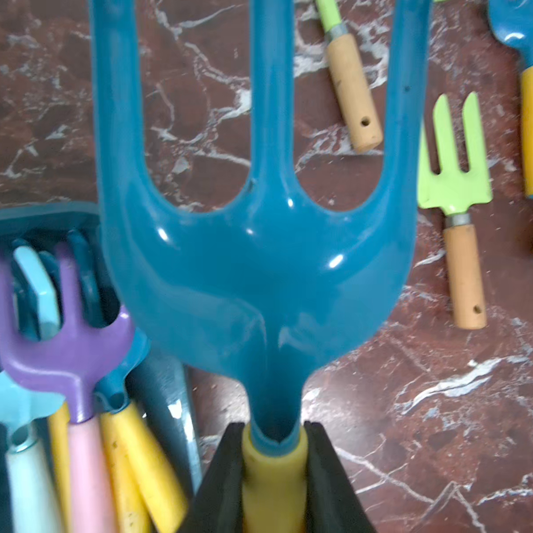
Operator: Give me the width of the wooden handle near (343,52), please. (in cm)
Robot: 2.4 cm
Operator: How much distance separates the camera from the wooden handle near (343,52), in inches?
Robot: 9.0 in
